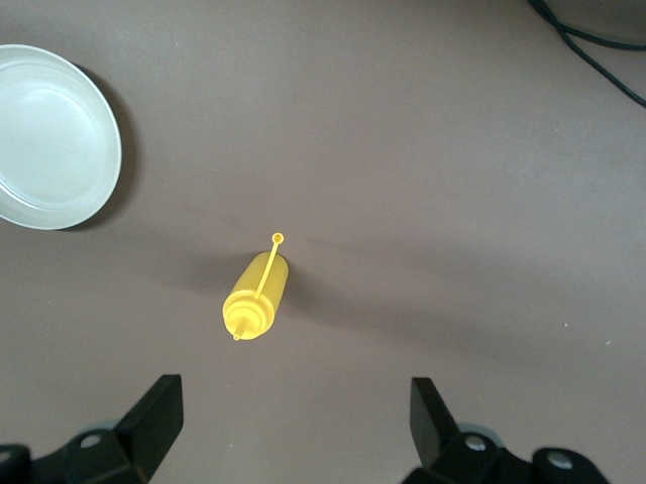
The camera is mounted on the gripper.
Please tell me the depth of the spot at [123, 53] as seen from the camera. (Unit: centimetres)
~43.3 centimetres
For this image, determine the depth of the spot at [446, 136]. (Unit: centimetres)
~45.1 centimetres
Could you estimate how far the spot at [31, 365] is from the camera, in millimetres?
~527 millimetres
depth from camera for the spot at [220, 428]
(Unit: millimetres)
~549 millimetres
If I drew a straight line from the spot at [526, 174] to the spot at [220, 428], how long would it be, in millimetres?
~524 millimetres
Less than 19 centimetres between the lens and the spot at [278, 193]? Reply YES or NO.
NO
